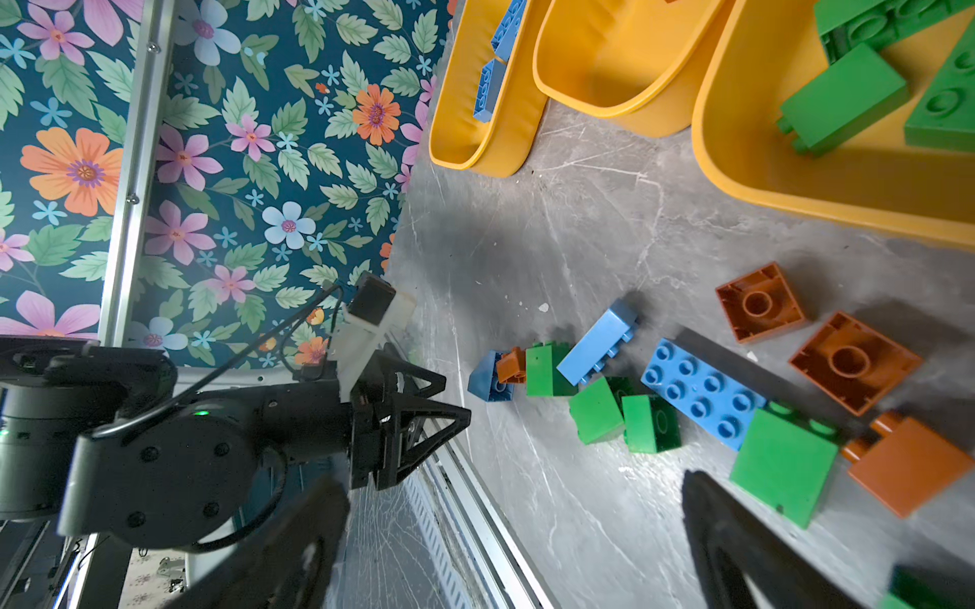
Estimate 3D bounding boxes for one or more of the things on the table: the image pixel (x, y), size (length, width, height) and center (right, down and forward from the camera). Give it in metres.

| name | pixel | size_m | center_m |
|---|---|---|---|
| brown toy brick | [856, 365] | [0.032, 0.032, 0.023] | [0.169, 0.025, 0.150] |
| brown toy brick | [760, 303] | [0.032, 0.030, 0.024] | [0.151, 0.000, 0.181] |

